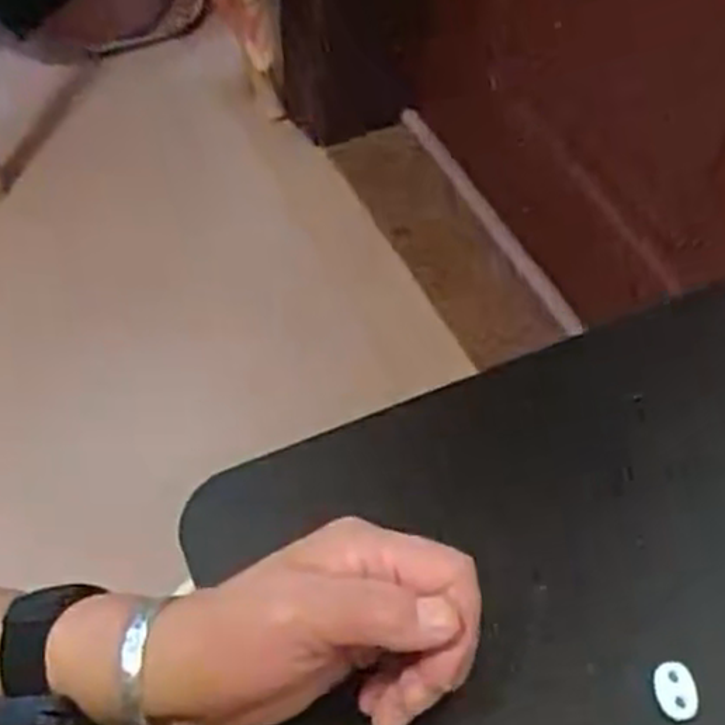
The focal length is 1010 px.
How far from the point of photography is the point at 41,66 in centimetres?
180.3

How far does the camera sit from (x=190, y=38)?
177.0 cm

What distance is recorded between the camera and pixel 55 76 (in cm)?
182.0

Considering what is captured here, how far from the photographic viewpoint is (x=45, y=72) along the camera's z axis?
1.798m

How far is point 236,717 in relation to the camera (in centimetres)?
35.9

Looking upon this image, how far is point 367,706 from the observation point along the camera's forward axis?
1.230 ft

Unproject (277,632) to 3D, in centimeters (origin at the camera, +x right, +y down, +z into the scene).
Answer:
(-2.7, 8.7, 32.5)

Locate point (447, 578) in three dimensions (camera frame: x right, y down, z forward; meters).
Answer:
(0.030, 0.075, 0.349)

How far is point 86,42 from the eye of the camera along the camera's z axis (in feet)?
5.962

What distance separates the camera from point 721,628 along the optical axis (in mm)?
427

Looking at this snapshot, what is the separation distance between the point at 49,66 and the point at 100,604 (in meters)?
1.574

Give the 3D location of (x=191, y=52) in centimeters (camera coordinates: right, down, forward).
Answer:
(-28.6, -52.1, 175.9)

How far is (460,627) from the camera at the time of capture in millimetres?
342

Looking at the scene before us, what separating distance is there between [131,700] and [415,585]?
0.108 meters
